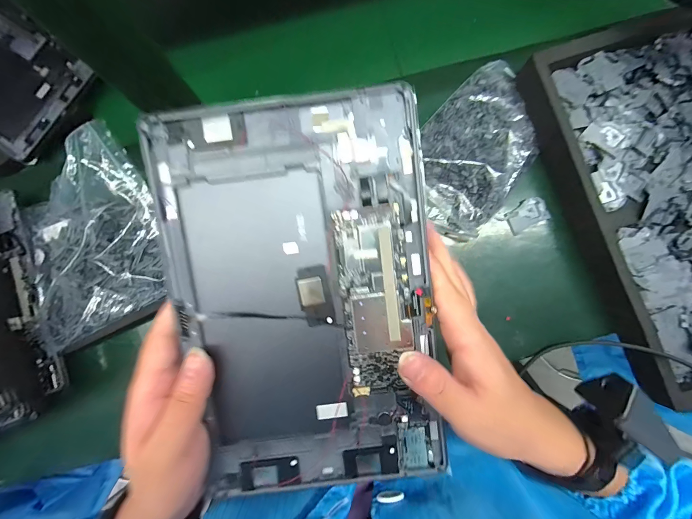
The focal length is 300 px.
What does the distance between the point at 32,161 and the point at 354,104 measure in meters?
0.46

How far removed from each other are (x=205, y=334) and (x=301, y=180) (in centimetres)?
12.1

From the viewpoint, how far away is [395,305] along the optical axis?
195mm

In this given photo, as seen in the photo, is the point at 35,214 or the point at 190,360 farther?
the point at 35,214

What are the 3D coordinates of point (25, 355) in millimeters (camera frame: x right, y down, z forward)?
(-361, 108, 335)

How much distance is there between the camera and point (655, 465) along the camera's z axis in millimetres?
226

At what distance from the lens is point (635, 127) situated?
1.160 ft

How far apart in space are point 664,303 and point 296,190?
0.42m

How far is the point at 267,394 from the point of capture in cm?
20.4

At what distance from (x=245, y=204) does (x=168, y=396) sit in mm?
128

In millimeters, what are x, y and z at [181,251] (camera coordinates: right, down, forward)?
(-107, -5, 193)

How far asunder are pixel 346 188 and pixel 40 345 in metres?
0.41

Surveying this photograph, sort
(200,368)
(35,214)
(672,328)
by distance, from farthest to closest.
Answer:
1. (35,214)
2. (672,328)
3. (200,368)

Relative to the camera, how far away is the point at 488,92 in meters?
0.39

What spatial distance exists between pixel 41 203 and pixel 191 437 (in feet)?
1.27

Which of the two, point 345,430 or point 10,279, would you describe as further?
point 10,279

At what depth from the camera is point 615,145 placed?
0.36 m

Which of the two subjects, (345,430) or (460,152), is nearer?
(345,430)

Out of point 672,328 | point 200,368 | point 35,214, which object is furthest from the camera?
point 35,214

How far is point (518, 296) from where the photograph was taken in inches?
14.68

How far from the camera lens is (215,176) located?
18.9 cm

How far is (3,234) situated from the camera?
1.181ft

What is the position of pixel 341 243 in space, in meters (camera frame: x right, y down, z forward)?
(-0.003, -0.010, 0.191)
